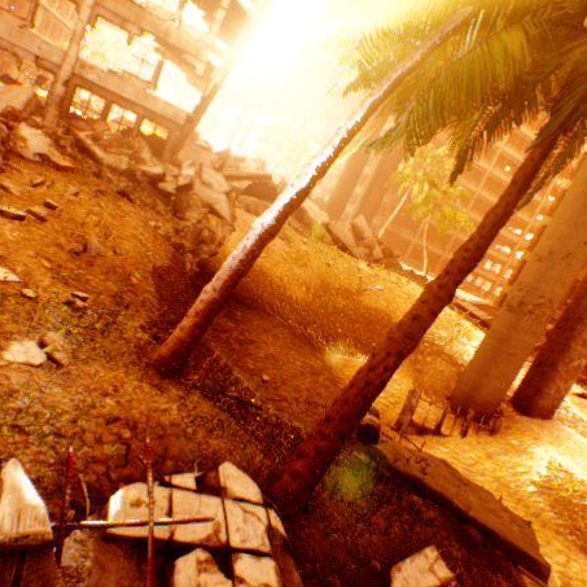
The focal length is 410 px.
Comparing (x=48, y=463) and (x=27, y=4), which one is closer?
(x=48, y=463)

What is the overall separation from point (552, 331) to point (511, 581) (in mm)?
11194

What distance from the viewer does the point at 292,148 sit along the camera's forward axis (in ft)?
170

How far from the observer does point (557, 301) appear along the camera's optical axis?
46.1ft

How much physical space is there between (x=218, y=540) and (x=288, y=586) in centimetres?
83

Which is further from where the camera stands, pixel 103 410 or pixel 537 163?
pixel 537 163

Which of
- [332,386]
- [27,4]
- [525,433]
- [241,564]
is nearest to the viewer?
[241,564]

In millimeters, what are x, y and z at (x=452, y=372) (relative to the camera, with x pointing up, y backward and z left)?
(-3431, -17691, -7022)

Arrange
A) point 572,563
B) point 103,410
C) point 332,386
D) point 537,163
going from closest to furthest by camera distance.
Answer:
point 103,410
point 537,163
point 572,563
point 332,386

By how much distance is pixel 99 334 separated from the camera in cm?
664

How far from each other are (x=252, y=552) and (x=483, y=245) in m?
5.02

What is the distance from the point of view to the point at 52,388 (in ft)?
16.3

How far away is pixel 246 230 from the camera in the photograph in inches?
715

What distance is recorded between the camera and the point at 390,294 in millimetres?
20979

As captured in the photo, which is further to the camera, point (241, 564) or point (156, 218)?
point (156, 218)

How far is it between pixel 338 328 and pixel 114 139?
455 inches

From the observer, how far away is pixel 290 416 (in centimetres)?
939

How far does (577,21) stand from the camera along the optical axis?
20.1 feet

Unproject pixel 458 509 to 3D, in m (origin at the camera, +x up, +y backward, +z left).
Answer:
(-3.99, -7.54, -3.07)

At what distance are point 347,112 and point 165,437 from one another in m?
63.2

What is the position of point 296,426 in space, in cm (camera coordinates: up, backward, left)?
(-285, -901, -10)

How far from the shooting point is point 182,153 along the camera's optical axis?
101 feet

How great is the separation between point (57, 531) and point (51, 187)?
9169 millimetres
